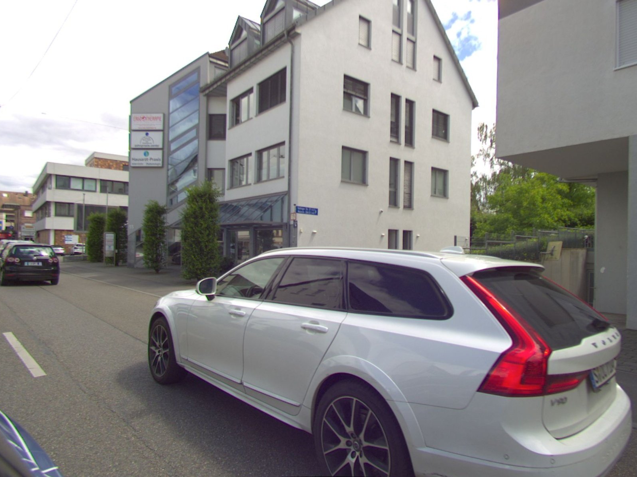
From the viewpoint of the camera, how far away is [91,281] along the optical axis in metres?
18.3

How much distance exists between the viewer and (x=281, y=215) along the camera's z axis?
57.1ft

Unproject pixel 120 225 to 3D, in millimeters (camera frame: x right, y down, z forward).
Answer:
(-13456, -866, 27638)

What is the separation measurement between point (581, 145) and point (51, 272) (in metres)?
16.9

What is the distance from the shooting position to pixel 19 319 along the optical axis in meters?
7.99

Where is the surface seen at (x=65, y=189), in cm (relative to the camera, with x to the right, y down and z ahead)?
(-3471, -657, 5590)

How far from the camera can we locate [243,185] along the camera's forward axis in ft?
68.0

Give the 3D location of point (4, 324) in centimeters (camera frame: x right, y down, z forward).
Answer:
(-572, 154, 747)

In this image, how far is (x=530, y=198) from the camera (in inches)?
1120

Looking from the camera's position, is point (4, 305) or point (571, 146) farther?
point (4, 305)

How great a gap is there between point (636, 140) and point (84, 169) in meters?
63.2

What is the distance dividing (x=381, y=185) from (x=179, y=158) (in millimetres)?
16456

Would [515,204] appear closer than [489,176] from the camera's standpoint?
Yes

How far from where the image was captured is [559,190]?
113ft

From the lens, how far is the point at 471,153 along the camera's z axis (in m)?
24.5

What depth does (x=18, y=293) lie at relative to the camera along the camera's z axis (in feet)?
41.2

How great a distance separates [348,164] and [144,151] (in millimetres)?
13270

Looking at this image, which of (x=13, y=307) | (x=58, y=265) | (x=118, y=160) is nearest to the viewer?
(x=13, y=307)

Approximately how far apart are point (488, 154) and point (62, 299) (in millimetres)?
52164

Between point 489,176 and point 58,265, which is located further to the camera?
point 489,176

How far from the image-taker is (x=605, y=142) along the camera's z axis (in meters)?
8.07

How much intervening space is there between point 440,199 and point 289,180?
393 inches

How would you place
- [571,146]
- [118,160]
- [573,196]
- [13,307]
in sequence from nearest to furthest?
[571,146], [13,307], [573,196], [118,160]
